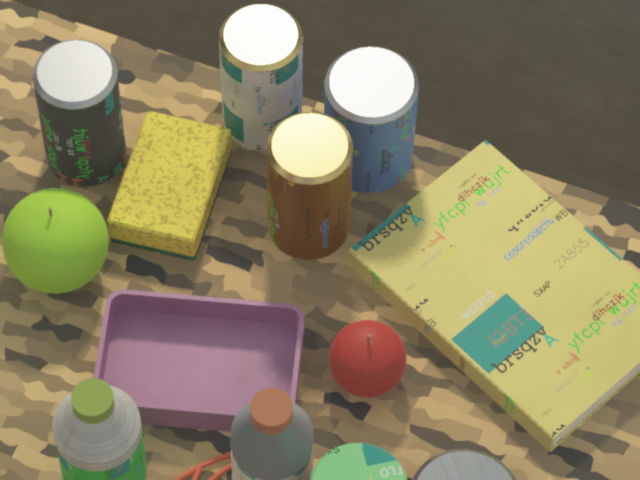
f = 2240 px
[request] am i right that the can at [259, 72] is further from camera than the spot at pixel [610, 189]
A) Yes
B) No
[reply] B
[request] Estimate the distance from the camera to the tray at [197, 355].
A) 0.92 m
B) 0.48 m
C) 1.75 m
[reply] C
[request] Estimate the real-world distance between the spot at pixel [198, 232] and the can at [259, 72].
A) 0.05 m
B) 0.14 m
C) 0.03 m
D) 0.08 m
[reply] B
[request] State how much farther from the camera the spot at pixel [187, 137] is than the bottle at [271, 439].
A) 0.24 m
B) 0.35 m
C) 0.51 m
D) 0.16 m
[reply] A
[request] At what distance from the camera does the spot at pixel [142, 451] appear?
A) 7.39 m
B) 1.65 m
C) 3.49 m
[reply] B
